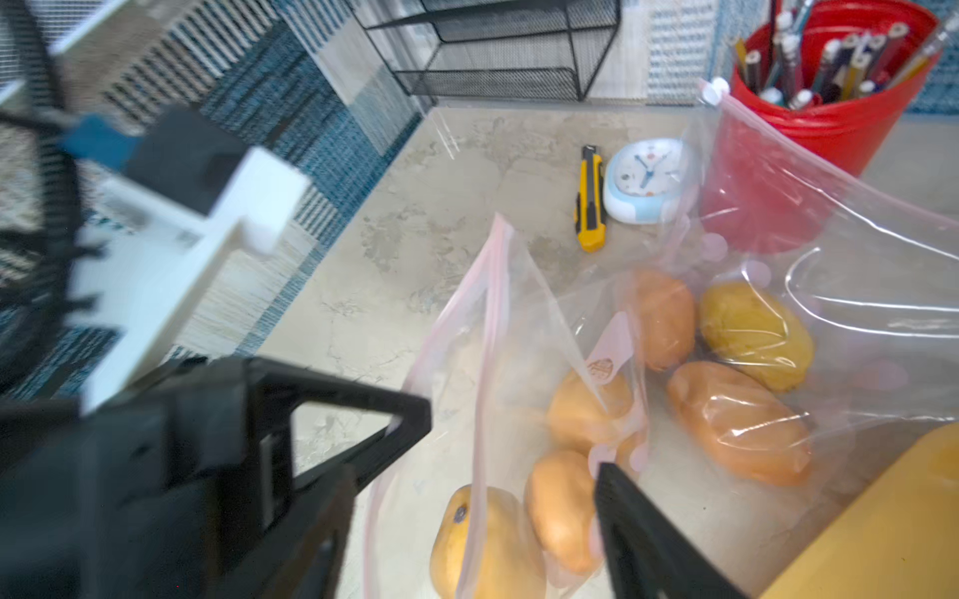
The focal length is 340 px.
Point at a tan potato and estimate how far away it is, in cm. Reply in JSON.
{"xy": [750, 433], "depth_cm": 22.5}
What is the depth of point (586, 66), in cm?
45.2
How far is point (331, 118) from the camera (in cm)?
59.9
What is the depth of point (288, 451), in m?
0.119
